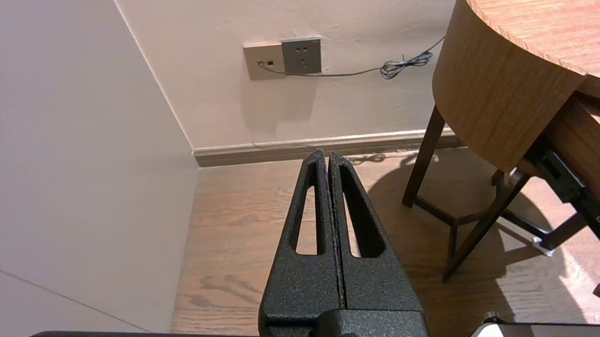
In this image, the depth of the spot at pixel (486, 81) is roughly 365 millimeters.
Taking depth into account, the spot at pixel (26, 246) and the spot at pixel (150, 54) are 455 millimeters apart.
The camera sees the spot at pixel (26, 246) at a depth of 369 millimeters.
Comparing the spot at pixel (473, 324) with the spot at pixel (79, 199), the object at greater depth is the spot at pixel (473, 324).
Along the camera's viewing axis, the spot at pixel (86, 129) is 483 millimeters out.
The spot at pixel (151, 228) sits 644 millimeters from the camera.
